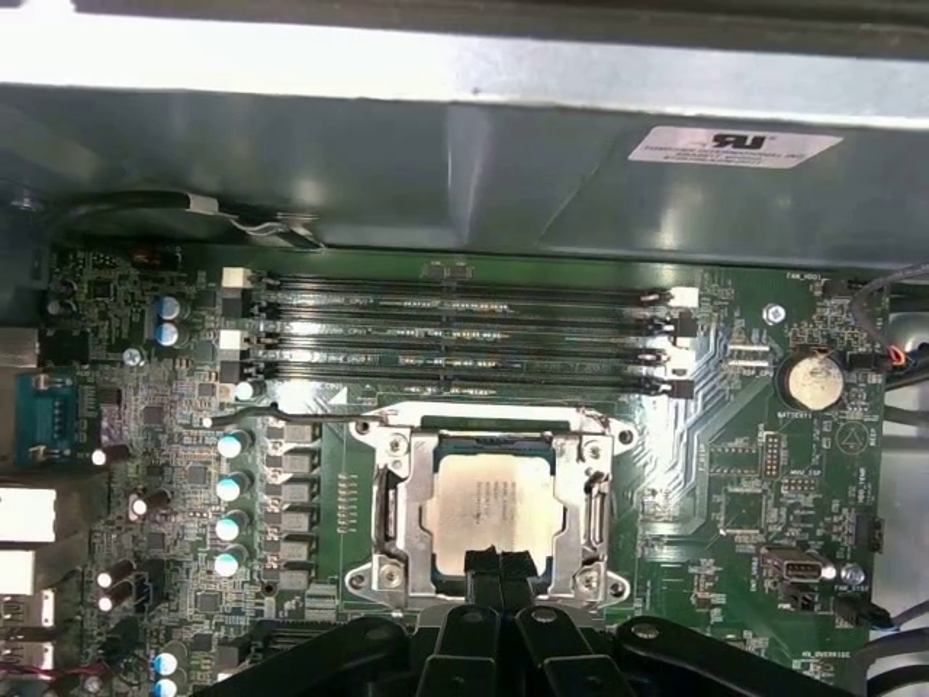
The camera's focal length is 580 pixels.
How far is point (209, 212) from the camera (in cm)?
16.5
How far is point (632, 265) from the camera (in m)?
0.206
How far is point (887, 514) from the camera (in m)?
0.227
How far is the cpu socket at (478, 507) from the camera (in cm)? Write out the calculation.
Physical size ≈ 8.4 cm
Opposite edges: (372, 503), (608, 513)
Size in the image = √((608 − 372)² + (513 − 503)²) = 236 px
Depth = focal length × physical size ÷ size in the image = 580 × 8.4 ÷ 236 = 20.6 cm
